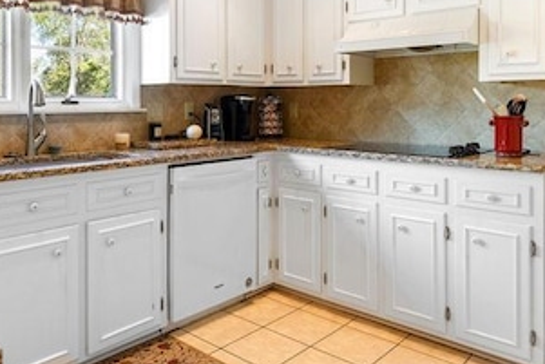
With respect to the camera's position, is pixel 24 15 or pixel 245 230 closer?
pixel 24 15

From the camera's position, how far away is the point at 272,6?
12.3 ft

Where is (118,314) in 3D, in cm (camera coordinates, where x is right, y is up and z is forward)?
(-75, -63, 261)

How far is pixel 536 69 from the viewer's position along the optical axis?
2639 millimetres

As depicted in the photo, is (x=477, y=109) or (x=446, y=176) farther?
(x=477, y=109)

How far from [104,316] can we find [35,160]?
2.78ft

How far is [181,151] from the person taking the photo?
2.90m

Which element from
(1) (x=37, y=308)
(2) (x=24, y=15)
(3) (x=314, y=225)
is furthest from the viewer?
(3) (x=314, y=225)

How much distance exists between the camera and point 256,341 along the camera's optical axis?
9.41 ft

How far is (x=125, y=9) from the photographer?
2969 mm

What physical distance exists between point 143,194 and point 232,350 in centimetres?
92

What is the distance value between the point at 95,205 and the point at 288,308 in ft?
4.66

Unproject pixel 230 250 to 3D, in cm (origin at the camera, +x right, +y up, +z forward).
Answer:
(-25, -40, 317)

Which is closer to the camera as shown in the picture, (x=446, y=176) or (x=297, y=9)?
(x=446, y=176)

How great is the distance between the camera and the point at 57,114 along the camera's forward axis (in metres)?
2.92

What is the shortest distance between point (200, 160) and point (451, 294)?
4.92 feet

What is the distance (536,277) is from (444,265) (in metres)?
0.43

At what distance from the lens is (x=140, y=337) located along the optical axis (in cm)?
274

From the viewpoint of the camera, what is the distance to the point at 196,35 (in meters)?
3.27

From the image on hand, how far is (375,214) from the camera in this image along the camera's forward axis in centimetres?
293

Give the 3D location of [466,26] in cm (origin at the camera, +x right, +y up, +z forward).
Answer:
(105, 85, 273)

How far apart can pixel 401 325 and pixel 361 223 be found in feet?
1.91

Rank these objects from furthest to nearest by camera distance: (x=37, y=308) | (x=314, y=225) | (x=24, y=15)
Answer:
1. (x=314, y=225)
2. (x=24, y=15)
3. (x=37, y=308)
